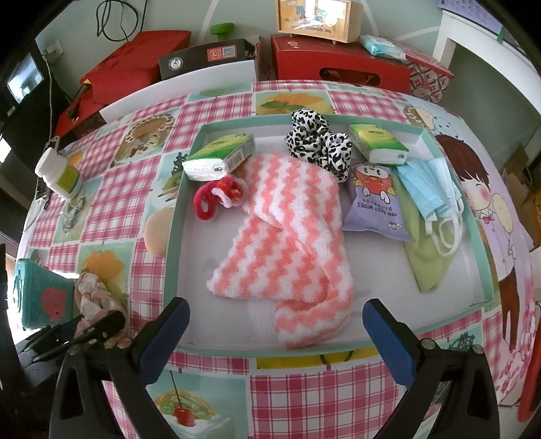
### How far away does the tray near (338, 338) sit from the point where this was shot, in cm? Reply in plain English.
The distance from the camera to the tray near (338, 338) is 14.1 cm.

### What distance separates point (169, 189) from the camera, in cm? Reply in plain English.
Point (169, 189) has a depth from the camera of 21.1 cm.

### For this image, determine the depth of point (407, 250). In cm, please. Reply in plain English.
The depth of point (407, 250) is 15.8 cm.

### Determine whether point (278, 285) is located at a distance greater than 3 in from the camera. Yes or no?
yes

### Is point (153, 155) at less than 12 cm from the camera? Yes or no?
no

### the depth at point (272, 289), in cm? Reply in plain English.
The depth of point (272, 289) is 13.9 cm.

